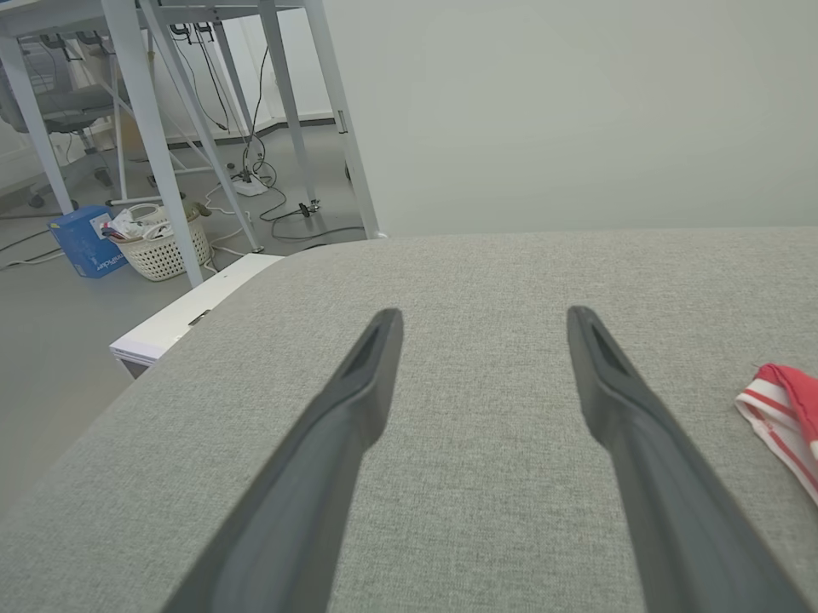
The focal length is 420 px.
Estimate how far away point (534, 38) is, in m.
0.536
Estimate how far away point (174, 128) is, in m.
2.550
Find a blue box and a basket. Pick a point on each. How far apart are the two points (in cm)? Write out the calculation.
Blue box: at (95, 256), depth ≈ 136.8 cm
Basket: at (152, 256), depth ≈ 125.4 cm
Offset across the image ≈ 29.1 cm
Depth offset = 136.8 - 125.4 = 11.4 cm
Straight-line distance = sqrt(offset across the image^2 + depth offset^2) = sqrt(29.1^2 + 11.4^2) = 31.3 cm
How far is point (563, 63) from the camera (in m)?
0.545
